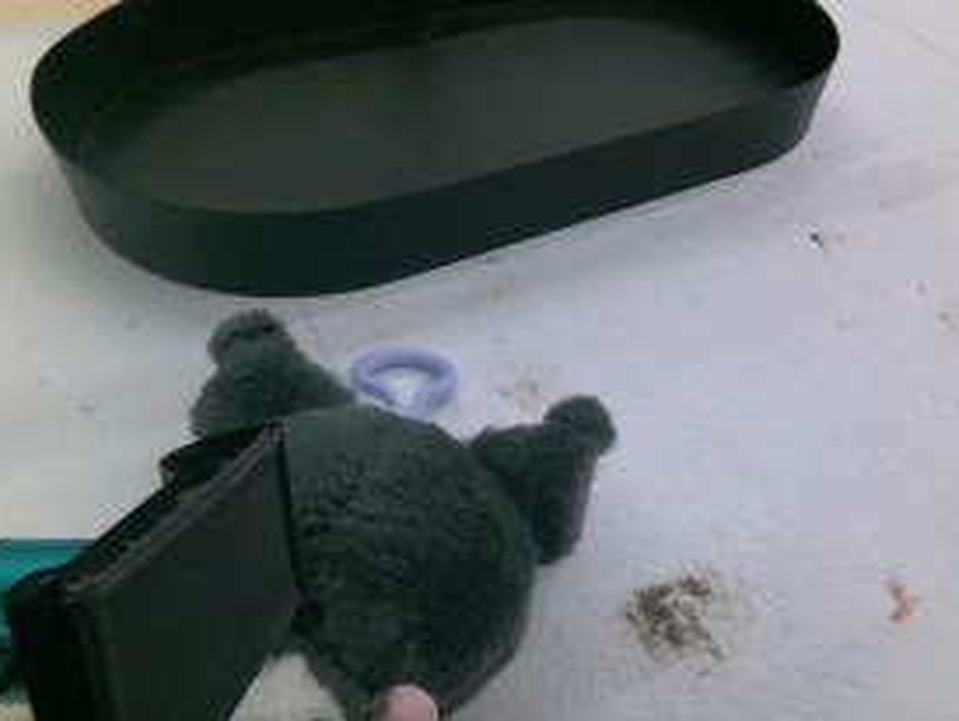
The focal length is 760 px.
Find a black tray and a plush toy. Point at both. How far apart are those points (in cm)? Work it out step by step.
Black tray: pixel (313, 148), depth ≈ 27.2 cm
Plush toy: pixel (435, 516), depth ≈ 12.7 cm
Difference across the image ≈ 13.2 cm
Depth difference = 27.2 - 12.7 = 14.5 cm
Distance = sqrt(difference across the image^2 + depth difference^2) = sqrt(13.2^2 + 14.5^2) = 19.6 cm
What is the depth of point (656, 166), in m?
0.261
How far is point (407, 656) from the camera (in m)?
0.118
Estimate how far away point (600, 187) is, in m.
0.253
